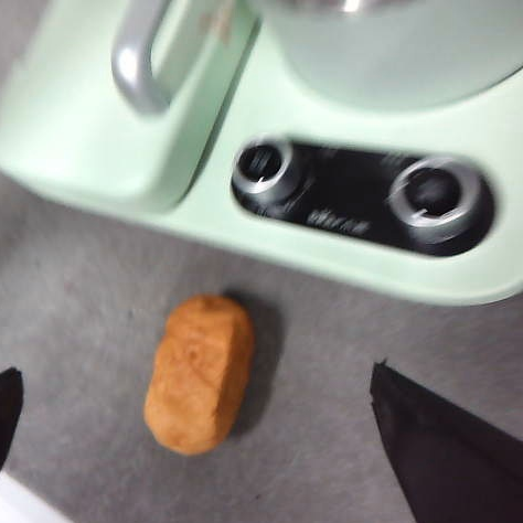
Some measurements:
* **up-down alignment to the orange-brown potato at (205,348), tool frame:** 0.07 m down
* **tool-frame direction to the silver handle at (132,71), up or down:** up
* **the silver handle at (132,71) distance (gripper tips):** 0.20 m
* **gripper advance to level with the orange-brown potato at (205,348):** 0.14 m
